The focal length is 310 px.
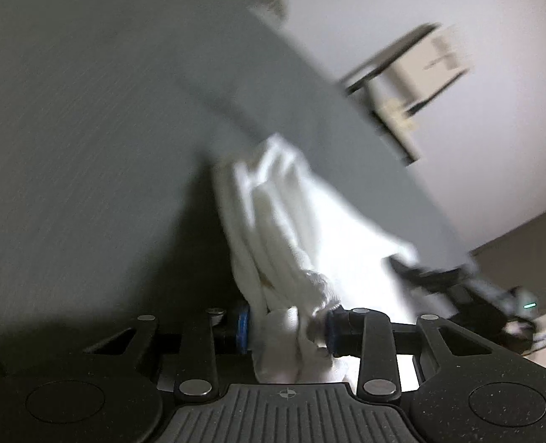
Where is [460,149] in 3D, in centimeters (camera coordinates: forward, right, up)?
(176.9, 122.6, 47.3)

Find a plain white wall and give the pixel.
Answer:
[518,6]

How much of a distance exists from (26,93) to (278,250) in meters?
0.149

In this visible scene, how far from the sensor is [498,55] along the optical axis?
4.128 feet

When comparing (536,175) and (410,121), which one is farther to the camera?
(536,175)

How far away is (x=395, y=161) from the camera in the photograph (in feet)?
1.856

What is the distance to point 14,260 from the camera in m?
0.087

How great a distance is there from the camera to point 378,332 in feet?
0.282

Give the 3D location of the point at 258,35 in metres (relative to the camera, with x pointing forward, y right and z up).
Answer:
(0.355, -0.021, 0.238)

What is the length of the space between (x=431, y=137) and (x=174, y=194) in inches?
77.37

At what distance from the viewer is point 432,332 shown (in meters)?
0.081

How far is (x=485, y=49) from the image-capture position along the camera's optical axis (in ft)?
4.137

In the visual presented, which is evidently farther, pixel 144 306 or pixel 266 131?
pixel 266 131

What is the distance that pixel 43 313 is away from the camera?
0.089 metres

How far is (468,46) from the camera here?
4.195 feet

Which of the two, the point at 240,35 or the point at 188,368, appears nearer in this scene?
the point at 188,368

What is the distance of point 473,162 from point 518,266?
1097mm

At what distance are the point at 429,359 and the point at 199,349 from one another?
0.063 m
